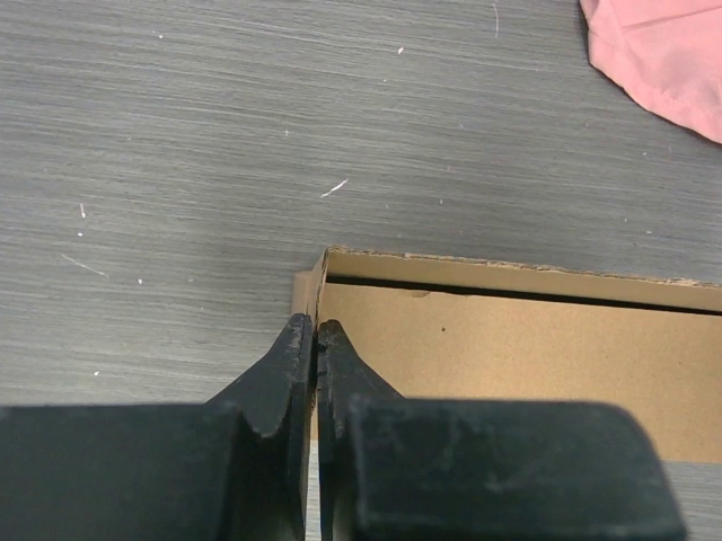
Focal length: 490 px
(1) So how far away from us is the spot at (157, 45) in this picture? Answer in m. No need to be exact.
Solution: approximately 0.36 meters
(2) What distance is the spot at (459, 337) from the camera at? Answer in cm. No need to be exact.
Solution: approximately 19 centimeters
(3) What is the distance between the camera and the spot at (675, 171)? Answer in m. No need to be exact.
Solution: approximately 0.42 meters
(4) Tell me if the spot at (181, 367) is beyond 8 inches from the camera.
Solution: yes
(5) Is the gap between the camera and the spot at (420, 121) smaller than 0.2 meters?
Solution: no
